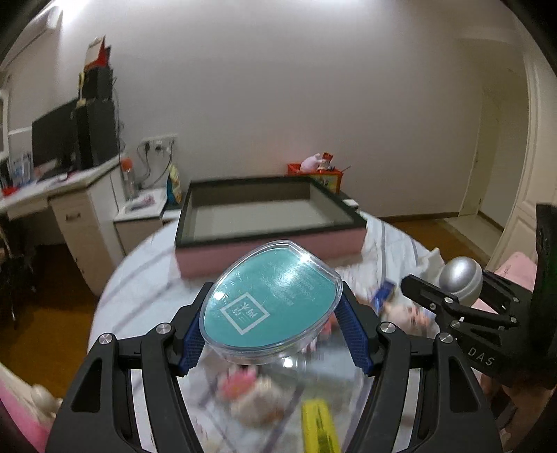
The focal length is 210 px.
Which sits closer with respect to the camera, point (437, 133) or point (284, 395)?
point (284, 395)

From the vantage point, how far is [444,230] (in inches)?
73.52

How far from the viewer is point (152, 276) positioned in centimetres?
25.6

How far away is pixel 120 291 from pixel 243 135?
121.8 centimetres

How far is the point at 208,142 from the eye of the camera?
1213 mm

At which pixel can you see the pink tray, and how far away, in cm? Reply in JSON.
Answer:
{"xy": [232, 253], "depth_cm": 26.2}

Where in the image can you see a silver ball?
(461, 275)

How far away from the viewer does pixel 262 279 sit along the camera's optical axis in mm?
99

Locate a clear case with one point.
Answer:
(269,299)

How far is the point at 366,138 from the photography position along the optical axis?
4.706 ft

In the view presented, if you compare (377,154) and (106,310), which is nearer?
(106,310)

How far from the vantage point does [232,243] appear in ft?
0.839

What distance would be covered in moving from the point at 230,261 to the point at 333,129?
4.579 feet

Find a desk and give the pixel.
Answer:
(70, 194)

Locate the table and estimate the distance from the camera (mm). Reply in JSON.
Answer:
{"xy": [139, 278], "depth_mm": 248}

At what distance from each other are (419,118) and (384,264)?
1934 mm

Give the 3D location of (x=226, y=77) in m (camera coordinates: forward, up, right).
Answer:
(1.025, 0.901, -0.281)

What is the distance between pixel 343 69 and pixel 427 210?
5.944 ft

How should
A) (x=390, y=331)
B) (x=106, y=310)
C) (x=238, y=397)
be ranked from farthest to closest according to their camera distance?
(x=106, y=310) > (x=238, y=397) > (x=390, y=331)

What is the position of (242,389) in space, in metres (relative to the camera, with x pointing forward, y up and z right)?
(0.125, -0.117, -0.022)

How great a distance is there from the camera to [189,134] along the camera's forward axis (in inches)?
45.39

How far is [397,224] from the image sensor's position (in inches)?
74.70
